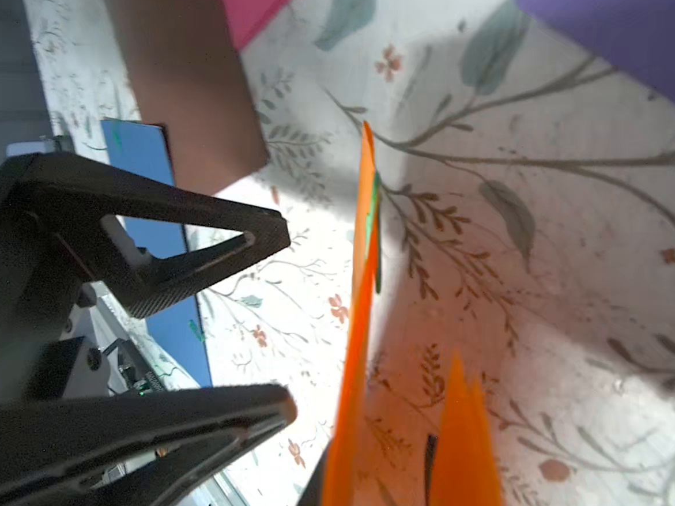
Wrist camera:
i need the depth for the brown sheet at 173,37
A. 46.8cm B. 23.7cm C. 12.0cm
B
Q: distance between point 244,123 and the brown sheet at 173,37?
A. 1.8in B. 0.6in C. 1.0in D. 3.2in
D
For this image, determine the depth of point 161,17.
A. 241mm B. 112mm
A
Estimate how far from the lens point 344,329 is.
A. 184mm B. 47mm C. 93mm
A
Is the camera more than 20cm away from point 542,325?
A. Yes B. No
B
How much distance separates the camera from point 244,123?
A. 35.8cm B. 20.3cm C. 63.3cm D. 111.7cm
B
